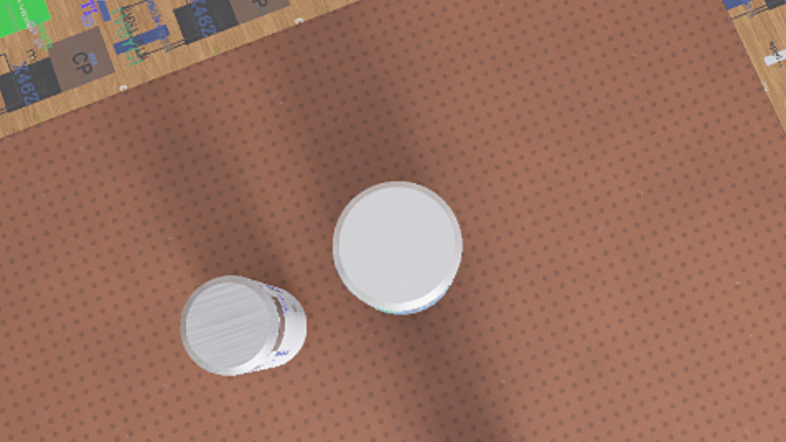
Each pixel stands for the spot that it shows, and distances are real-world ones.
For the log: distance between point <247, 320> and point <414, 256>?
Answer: 99 millimetres
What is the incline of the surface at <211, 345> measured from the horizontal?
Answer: 0°
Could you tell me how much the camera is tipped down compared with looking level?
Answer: 83°
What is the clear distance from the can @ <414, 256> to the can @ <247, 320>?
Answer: 36 millimetres
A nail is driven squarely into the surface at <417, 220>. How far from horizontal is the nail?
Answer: 90°
